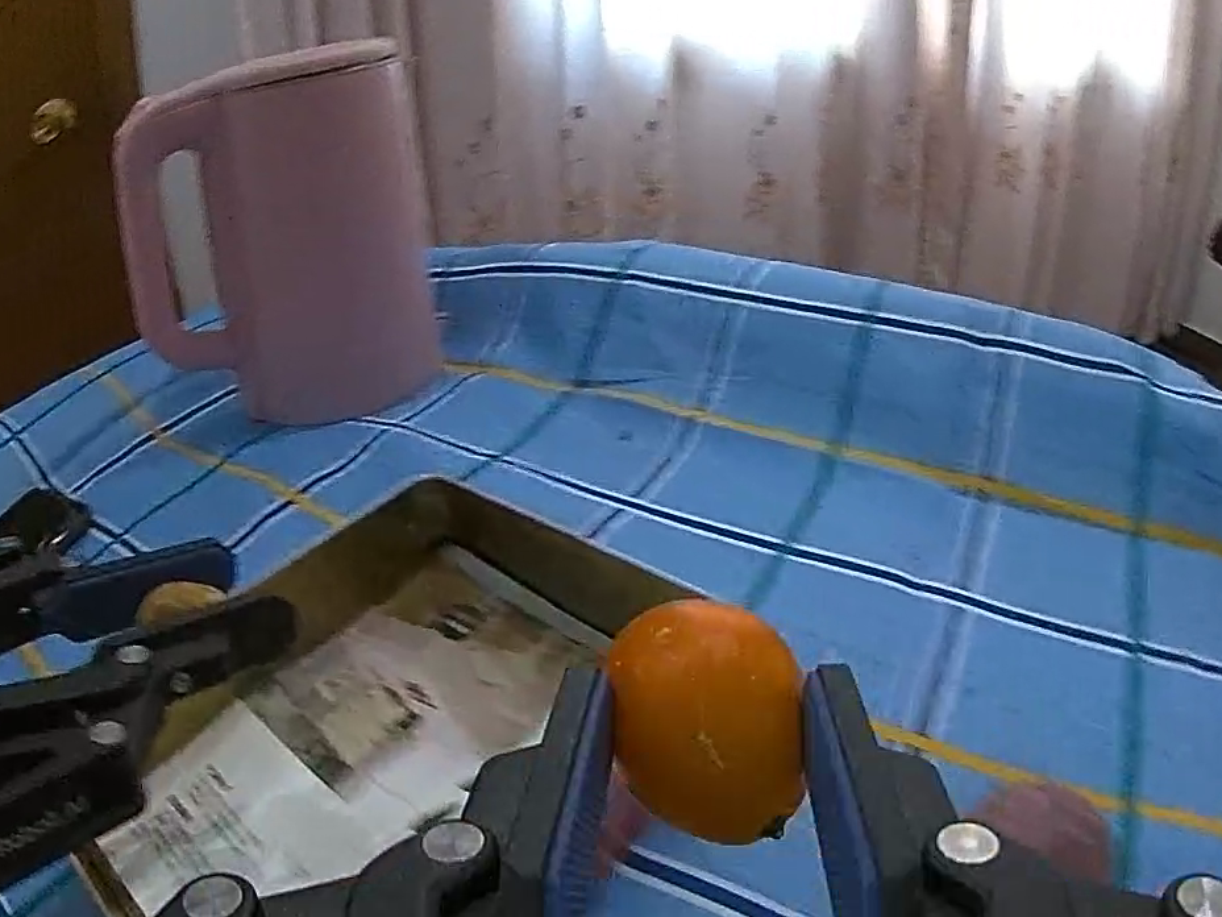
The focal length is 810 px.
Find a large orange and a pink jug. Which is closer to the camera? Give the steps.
Large orange: pixel (702, 680), depth ≈ 11.7 cm
Pink jug: pixel (307, 152), depth ≈ 36.8 cm
Depths: 11.7 < 36.8
Answer: large orange
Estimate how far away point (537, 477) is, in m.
0.390
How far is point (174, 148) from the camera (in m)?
0.337
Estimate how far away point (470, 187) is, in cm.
101.7
